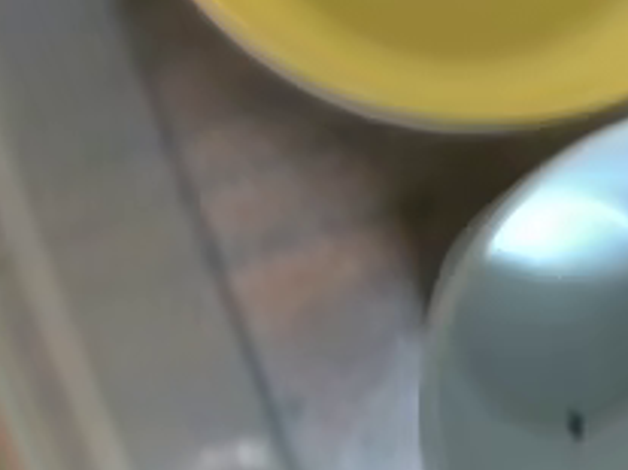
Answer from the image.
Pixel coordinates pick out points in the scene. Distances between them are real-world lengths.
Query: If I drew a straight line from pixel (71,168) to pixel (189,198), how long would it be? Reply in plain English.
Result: Around 2.6 cm, point to point.
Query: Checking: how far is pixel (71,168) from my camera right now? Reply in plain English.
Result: I'd say 21.6 cm.
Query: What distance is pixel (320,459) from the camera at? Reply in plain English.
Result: Roughly 21.5 cm from the viewpoint.
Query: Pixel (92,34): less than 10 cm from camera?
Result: No.
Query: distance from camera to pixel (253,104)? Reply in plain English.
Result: Depth: 21.4 cm.
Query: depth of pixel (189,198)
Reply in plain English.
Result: Around 21.5 cm.
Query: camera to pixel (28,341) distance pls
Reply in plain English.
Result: 21.8 cm, roughly.
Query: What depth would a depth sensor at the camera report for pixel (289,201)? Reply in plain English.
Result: Around 21.4 cm.
